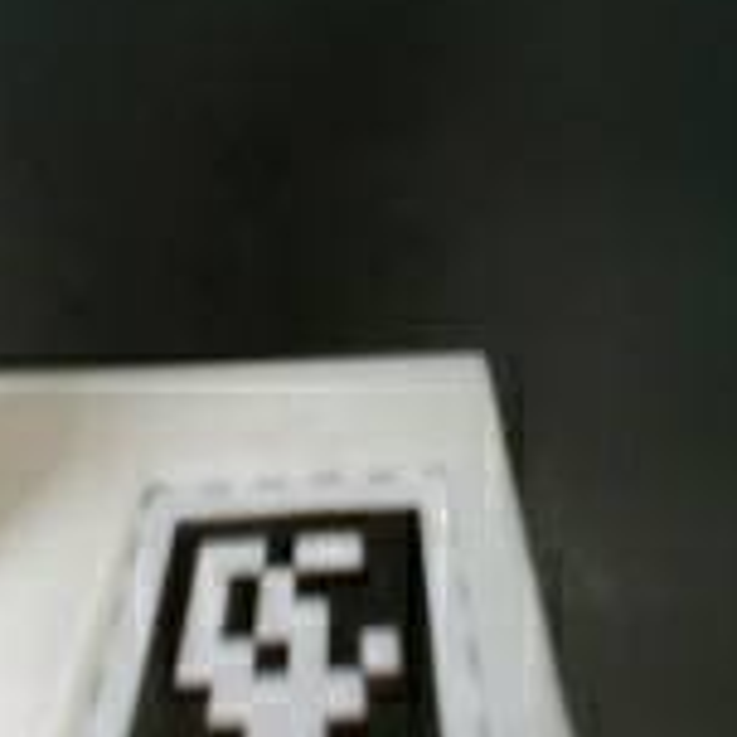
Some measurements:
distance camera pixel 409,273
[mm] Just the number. 123
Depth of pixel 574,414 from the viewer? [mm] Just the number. 128
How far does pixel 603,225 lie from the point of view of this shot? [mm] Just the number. 121
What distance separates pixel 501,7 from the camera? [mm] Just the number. 114
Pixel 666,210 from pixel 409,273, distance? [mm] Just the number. 41
